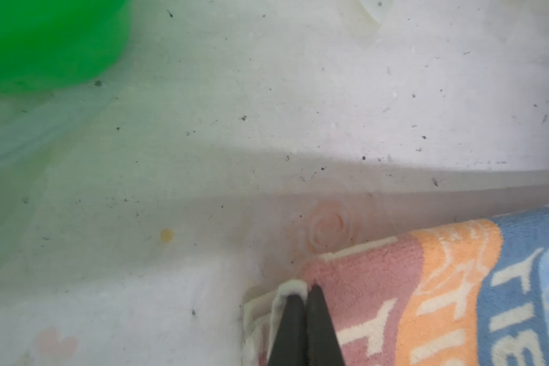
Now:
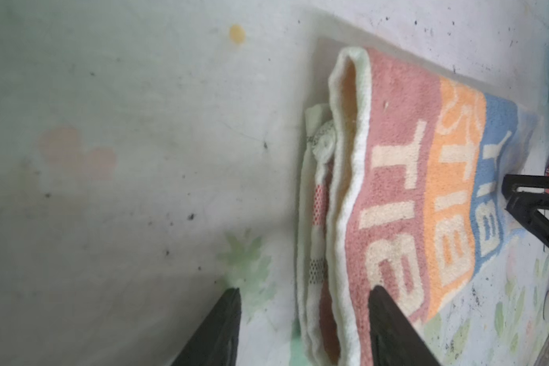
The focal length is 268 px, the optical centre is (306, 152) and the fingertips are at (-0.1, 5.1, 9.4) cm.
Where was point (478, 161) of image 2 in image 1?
[479, 293]
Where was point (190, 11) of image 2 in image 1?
[130, 232]
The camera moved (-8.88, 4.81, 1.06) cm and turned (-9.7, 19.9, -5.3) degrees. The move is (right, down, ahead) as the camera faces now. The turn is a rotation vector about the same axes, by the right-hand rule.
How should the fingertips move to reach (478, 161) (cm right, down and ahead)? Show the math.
Match in image 1: (479, 293)
Lens distortion: small
With the camera's turn undone = (479, 293) rotated by (9.7, -19.9, 5.3) degrees = (352, 234)
Parallax in x = 352 - 478 = -126 px
Pixels from centre = 352 - 306 = 46 px
Depth = (focal length × move right - pixels from centre × move ahead) / parallax = (268 × (-8.88) - 46 × 1.06) / (-126) = (-2379.84 - 48.76) / (-126) = -2428.6 / (-126) = 19.3 cm
Right of the camera = (x - centre x) × depth / focal length = (478 - 306) × 19.3 / 268 = 12.4 cm
Down from the camera = (y - centre y) × depth / focal length = (161 - 152) × 19.3 / 268 = 0.6 cm
From the fingertips = (right, down, depth) - fingertips = (12.4, 0.6, 19.3) - (-0.1, 5.1, 9.4) = (12.5, -4.5, 9.9) cm
Would closing now pinch that exact spot? no
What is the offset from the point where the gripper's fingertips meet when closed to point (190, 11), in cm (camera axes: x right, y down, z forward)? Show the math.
Match in image 1: (130, 232)
Lens distortion: small
With the camera's turn undone = (130, 232) rotated by (9.7, -19.9, 5.3) degrees = (-48, 178)
Parallax in x = -48 - 190 = -238 px
Pixels from centre = -48 - 306 = -354 px
Depth = (focal length × move right - pixels from centre × move ahead) / parallax = (268 × (-8.88) - (-354) × 1.06) / (-238) = (-2379.84 - (-375.24)) / (-238) = -2004.6 / (-238) = 8.4 cm
Right of the camera ≈ -3.6 cm
Down from the camera ≈ -4.1 cm
From the fingertips = (right, down, depth) - fingertips = (-3.6, -4.1, 8.4) - (-0.1, 5.1, 9.4) = (-3.5, -9.2, -1.0) cm
Would closing now pinch that exact spot? no
